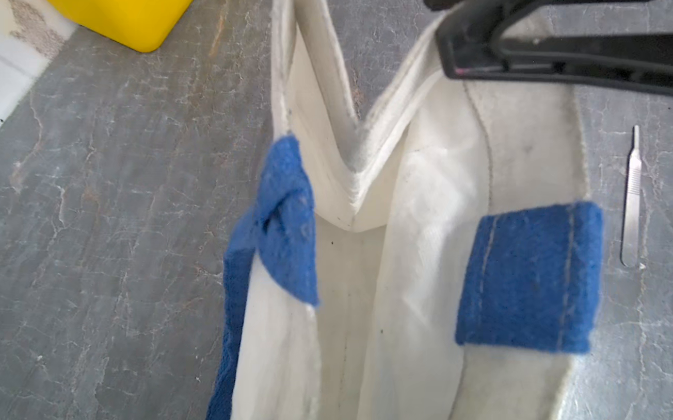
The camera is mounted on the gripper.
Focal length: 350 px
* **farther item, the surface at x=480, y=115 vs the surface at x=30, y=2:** the surface at x=30, y=2
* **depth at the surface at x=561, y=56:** 8.4 centimeters
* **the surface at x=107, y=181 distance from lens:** 31.8 centimeters
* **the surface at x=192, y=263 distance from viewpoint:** 29.8 centimeters
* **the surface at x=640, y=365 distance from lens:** 26.5 centimeters
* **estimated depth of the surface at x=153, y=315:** 29.0 centimeters
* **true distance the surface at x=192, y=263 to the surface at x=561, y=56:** 28.8 centimeters
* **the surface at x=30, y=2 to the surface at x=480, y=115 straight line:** 48.3 centimeters
